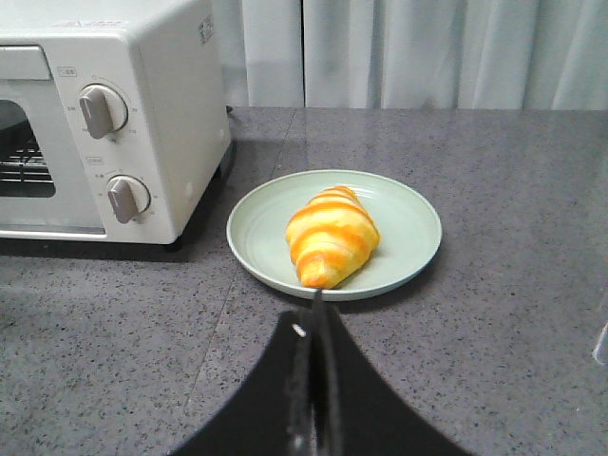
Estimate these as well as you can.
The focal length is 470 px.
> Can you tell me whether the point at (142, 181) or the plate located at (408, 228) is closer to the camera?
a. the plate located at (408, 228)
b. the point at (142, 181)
b. the point at (142, 181)
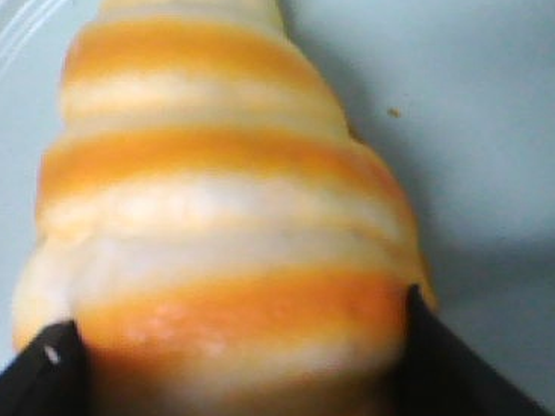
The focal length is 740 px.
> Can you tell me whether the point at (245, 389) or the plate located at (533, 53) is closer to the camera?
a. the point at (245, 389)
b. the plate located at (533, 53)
a. the point at (245, 389)
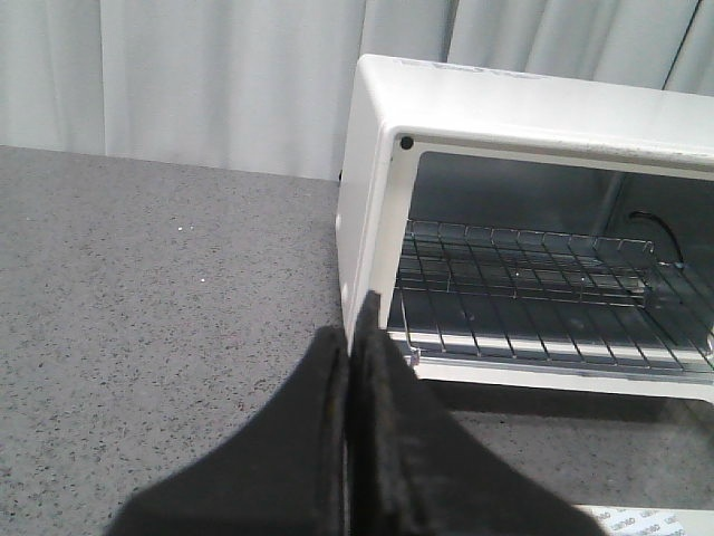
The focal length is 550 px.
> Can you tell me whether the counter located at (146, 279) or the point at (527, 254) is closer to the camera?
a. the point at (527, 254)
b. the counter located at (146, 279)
b. the counter located at (146, 279)
